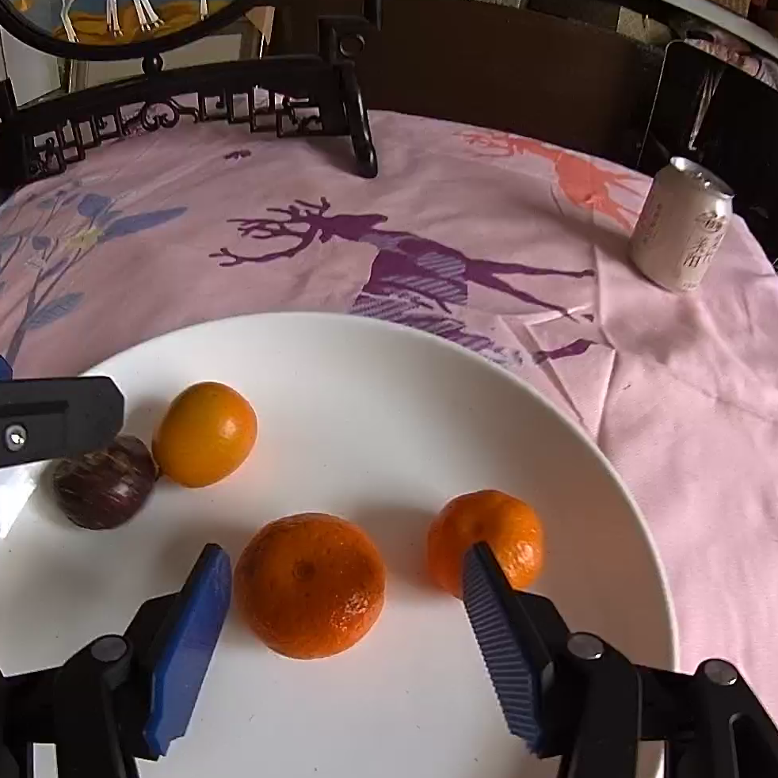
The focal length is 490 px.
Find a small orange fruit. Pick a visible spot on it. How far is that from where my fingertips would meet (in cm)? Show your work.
Where the fingertips would meet: pixel (354, 564), depth ≈ 12.9 cm
Small orange fruit: pixel (310, 578), depth ≈ 13.0 cm
Ahead = object depth − fingertip depth = 13.0 − 12.9 = 0.1 cm
Right of the fingertips ≈ -1.2 cm
Down from the fingertips ≈ 0.5 cm
Distance = √(ahead² + right² + down²) = √(0.1² + (-1.2)² + 0.5²) = 1.3 cm
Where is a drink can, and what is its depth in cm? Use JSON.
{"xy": [684, 217], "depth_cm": 24.9}
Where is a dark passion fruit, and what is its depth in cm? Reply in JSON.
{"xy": [99, 489], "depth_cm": 15.7}
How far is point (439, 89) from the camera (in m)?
0.831
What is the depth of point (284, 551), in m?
0.135
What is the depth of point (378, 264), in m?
0.275
